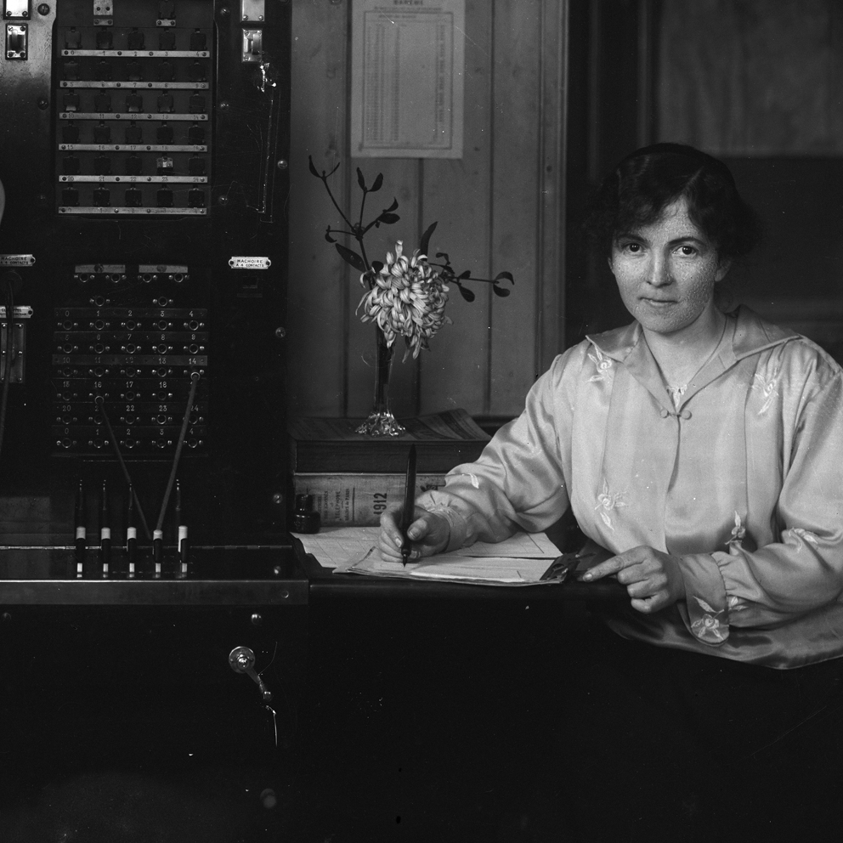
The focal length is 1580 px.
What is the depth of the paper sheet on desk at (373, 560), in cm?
223.2
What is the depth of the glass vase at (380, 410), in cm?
285.7
